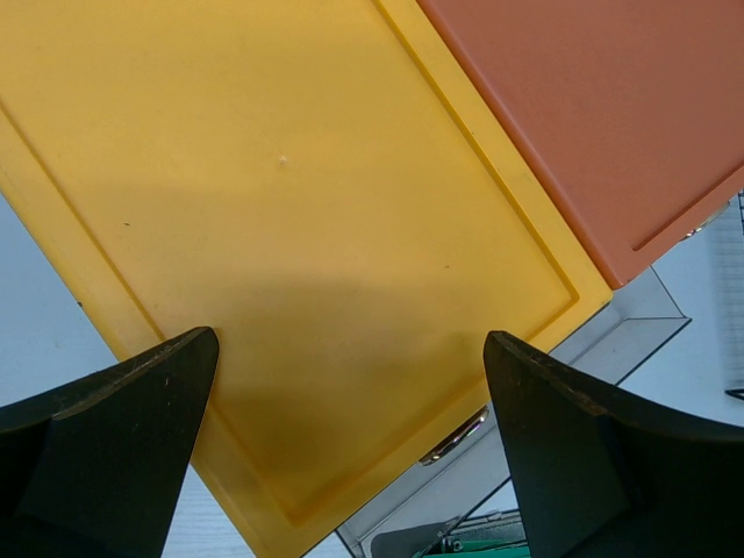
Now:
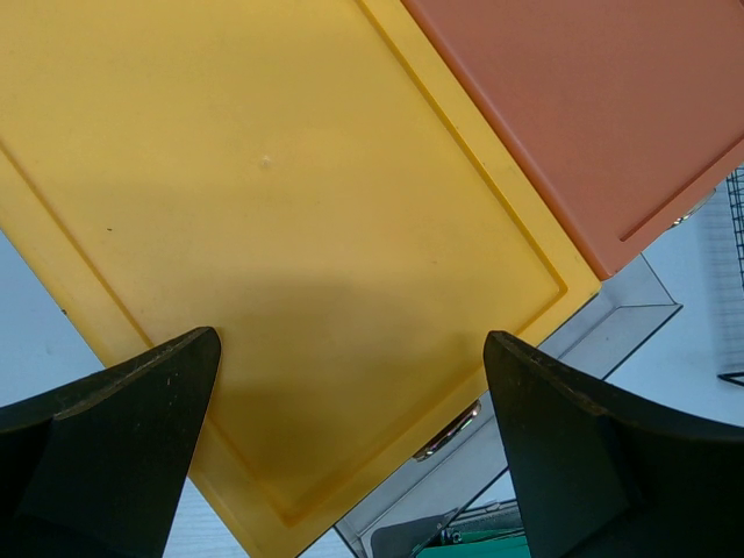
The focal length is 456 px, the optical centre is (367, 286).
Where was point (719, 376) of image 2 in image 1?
[726, 391]
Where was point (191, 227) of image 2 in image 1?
[206, 224]
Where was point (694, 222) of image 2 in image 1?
[706, 237]
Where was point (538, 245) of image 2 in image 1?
[551, 253]
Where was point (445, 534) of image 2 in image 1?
[446, 542]
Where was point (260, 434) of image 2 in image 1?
[269, 432]
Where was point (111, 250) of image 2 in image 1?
[127, 245]
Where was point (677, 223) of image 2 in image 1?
[689, 235]
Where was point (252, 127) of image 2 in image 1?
[270, 127]
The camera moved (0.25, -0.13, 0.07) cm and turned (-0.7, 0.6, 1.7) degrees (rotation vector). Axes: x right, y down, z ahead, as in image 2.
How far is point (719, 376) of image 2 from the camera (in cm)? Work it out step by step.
Same point in image 1: (726, 391)
Lens distortion: small
With the camera's turn undone = (726, 391) rotated by (0.7, -0.6, -1.7) degrees = (720, 374)
Parallax in y = 374 - 376 = -2 px, too small to triangulate
Estimated depth ≈ 45.4 cm
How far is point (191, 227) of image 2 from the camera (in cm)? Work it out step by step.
Same point in image 1: (206, 224)
Lens distortion: small
With the camera's turn undone = (206, 224) rotated by (0.7, -0.6, -1.7) degrees = (198, 223)
Parallax in x = 198 - 191 = 7 px, too small to triangulate
Estimated depth ≈ 15.5 cm
